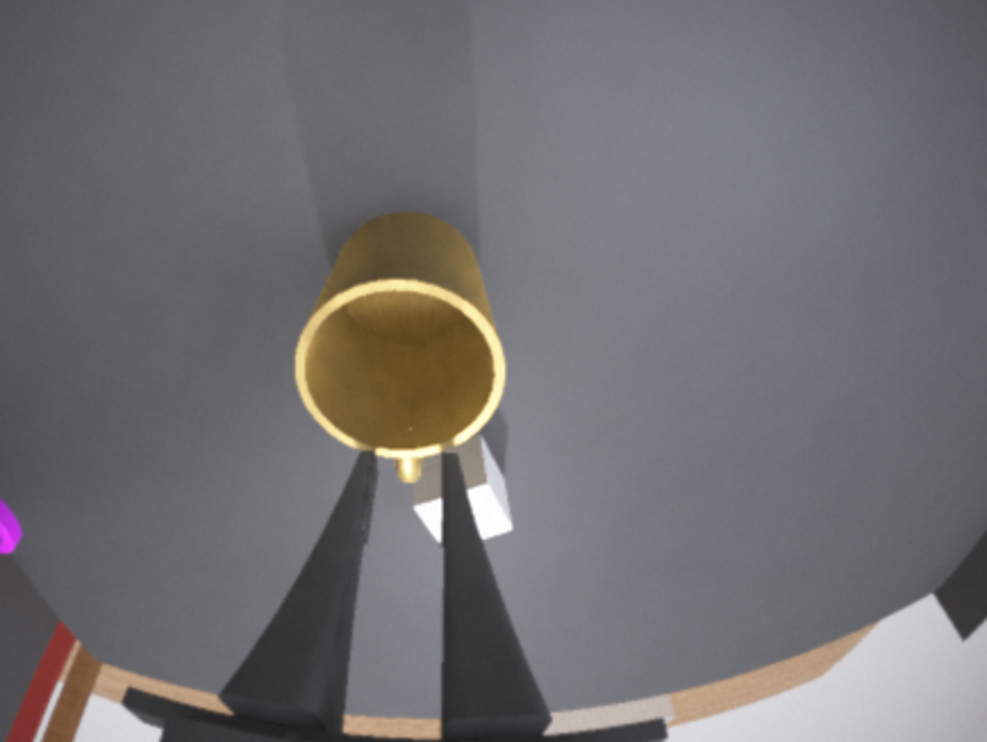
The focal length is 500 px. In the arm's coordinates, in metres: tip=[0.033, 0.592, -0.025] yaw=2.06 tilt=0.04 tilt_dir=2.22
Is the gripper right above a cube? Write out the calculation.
Cube: at (476, 483)
Where the gripper would land: (409, 456)
Offset right in the picture ≈ 0.032 m
Offset up in the picture ≈ -0.058 m
Picture right, in the arm's axes = (cos(yaw), sin(yaw)) = (cos(2.06), sin(2.06)) = (-0.470, 0.883)
Picture up, in the arm's axes = (-sin(yaw), cos(yaw)) = (-0.883, -0.470)
Move = offset right · picture right + offset up · picture up = 0.032 · (-0.470, 0.883) + (-0.058) · (-0.883, -0.470) = (0.036, 0.056) m
Goal = tip + move = (0.033, 0.592) + (0.036, 0.056) = (0.069, 0.648) m
Distance to move = √(0.036² + 0.056²) = 0.067 m
Lined up (within 0.02 m)? 0.067 ≥ 0.02, so no
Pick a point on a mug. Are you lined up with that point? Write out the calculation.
Mug: at (401, 342)
Where the gripper would land: (409, 456)
Offset right in the picture ≈ -0.006 m
Offset up in the picture ≈ 0.004 m
Picture right, in the arm's axes = (cos(yaw), sin(yaw)) = (cos(2.06), sin(2.06)) = (-0.470, 0.883)
Picture up, in the arm's axes = (-sin(yaw), cos(yaw)) = (-0.883, -0.470)
Move = offset right · picture right + offset up · picture up = -0.006 · (-0.470, 0.883) + 0.004 · (-0.883, -0.470) = (-0.001, -0.007) m
Goal = tip + move = (0.033, 0.592) + (-0.001, -0.007) = (0.032, 0.585) m
Distance to move = √((-0.001)² + (-0.007)²) = 0.007 m
Lined up (within 0.02 m)? 0.007 < 0.02, so yes
